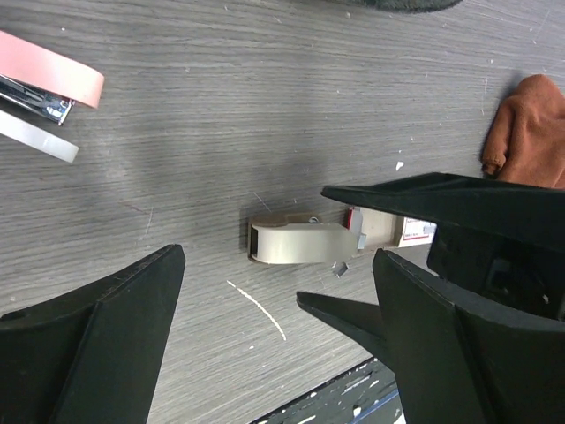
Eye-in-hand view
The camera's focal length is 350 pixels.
**Question:** what is distance of the surface at 225,339 to the camera
**Answer:** About 24.2cm

**Question:** what is distance of the surface at 509,88 to the camera
**Answer:** About 39.1cm

**Question:** what is distance of the surface at 139,166 to the camera
**Answer:** About 18.6cm

**Question:** what is distance of the surface at 478,14 to the camera
**Answer:** About 32.9cm

**Question:** what is distance of the surface at 149,167 to the camera
**Answer:** About 18.9cm

